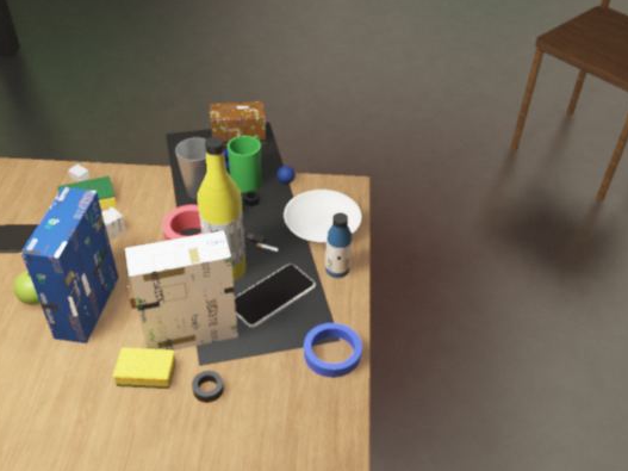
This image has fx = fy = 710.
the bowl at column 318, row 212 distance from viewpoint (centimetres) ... 150
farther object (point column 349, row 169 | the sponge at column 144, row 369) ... point column 349, row 169
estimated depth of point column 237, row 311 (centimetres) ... 130
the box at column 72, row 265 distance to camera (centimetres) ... 115
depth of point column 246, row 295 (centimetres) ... 133
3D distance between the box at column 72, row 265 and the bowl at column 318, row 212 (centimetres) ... 54
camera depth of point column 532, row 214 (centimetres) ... 246
